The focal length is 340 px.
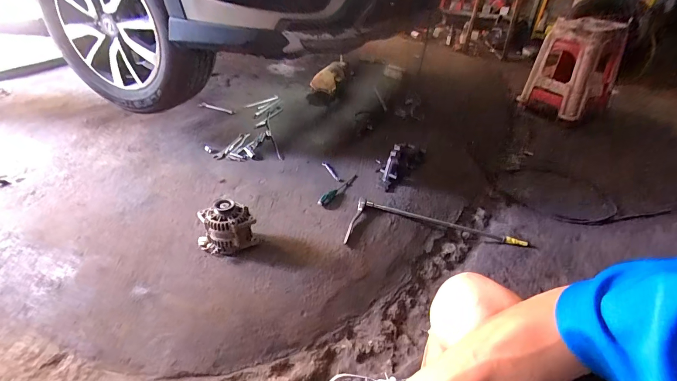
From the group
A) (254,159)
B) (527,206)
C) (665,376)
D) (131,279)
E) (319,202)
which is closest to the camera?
(665,376)

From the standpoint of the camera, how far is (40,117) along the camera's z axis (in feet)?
5.853

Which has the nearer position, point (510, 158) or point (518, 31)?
point (510, 158)

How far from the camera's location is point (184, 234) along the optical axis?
1107mm

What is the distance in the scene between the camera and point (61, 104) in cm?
187.6

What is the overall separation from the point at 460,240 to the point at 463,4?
199.0 centimetres

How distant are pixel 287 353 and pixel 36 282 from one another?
2.502 ft

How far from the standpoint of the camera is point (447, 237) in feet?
3.941

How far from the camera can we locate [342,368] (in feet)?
2.823

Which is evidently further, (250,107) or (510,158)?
(250,107)

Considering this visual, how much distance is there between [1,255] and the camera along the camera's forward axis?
3.435 ft

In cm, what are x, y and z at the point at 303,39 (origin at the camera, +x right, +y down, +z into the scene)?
(-11.2, -48.0, 108.3)

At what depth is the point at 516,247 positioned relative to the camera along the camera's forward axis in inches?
45.63

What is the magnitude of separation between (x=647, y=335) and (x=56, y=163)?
1.824 metres

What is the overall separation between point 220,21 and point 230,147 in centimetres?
61.8

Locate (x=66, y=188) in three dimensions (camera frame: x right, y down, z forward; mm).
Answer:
(-1030, -6, 1286)

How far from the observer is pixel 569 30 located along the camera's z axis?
1.474 metres

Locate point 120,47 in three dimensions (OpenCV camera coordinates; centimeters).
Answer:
(-85.6, -56.0, 133.5)

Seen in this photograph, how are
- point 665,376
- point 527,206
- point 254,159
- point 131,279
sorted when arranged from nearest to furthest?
point 665,376 → point 131,279 → point 527,206 → point 254,159

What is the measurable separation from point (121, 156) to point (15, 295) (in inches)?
27.49

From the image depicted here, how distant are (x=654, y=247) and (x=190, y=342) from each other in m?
1.568

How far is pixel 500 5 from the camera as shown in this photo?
7.969 feet

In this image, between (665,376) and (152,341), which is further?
(152,341)
